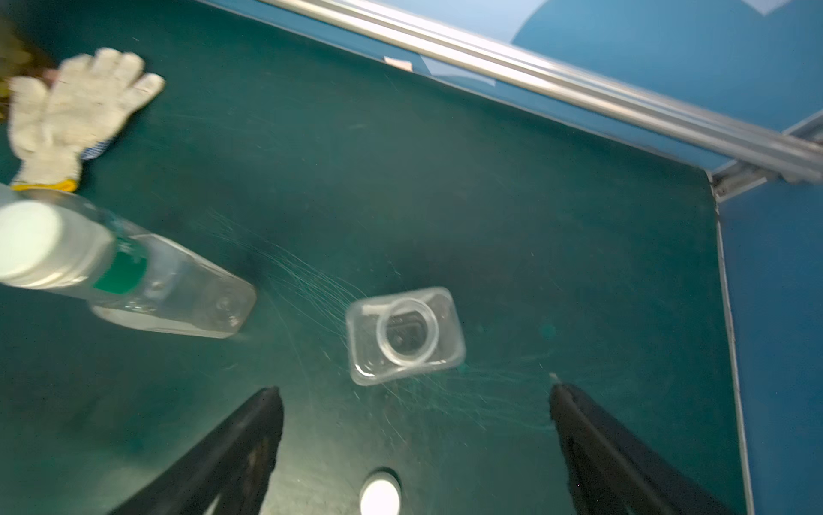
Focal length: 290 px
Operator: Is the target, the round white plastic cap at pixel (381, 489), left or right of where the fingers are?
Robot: left
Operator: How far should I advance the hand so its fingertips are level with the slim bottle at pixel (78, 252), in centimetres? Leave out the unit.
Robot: 7.3
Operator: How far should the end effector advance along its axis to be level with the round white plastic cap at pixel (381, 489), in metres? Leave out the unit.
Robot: 0.088
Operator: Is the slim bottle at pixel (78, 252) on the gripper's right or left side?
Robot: left
